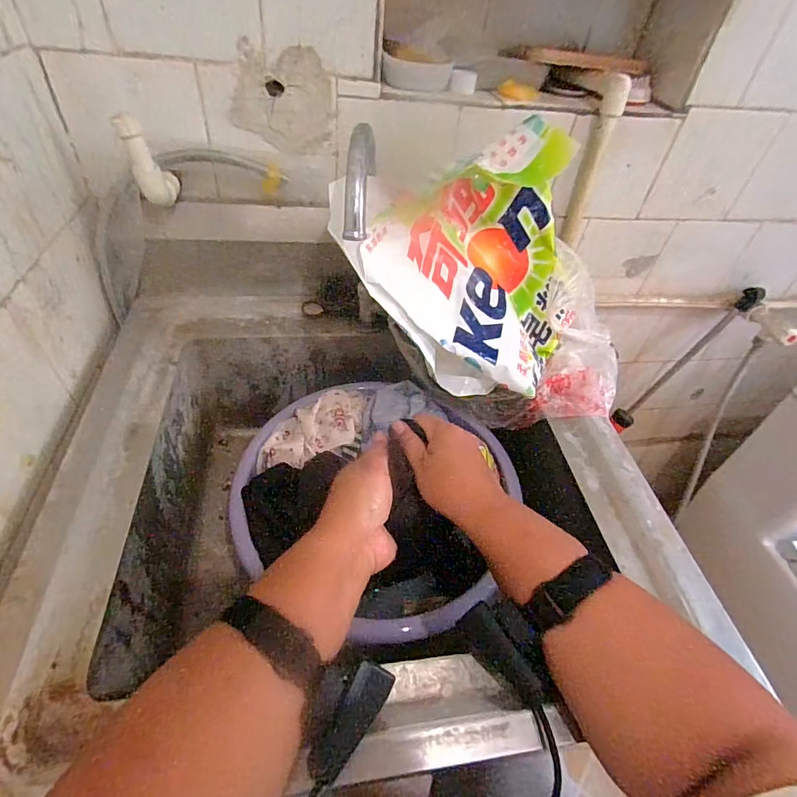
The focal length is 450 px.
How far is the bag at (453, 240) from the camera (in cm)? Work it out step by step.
Opposite edges: (530, 115), (530, 398)
Real span ~ 32.6 cm
Span in pixels = 398 - 115 = 283 px
Distance = focal length * real span / span in pixels = 450 * 32.6 / 283 = 51.8 cm
